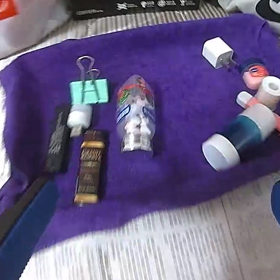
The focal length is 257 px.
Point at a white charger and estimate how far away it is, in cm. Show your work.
Location: (218, 52)
Endpoints: (205, 41), (229, 65)
Span in pixels = sqrt((229 - 205)^2 + (65 - 41)^2) = 34 px
Real span: about 4.3 cm
Depth = focal length * real span / span in pixels = 257 * 4.3 / 34 = 32.5 cm
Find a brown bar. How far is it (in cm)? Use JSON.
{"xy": [90, 166], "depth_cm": 23.0}
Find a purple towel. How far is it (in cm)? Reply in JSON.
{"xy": [177, 50], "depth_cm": 33.4}
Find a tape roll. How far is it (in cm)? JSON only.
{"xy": [273, 91], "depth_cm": 26.7}
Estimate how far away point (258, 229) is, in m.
0.211
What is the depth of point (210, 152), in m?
0.229
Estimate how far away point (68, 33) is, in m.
0.367
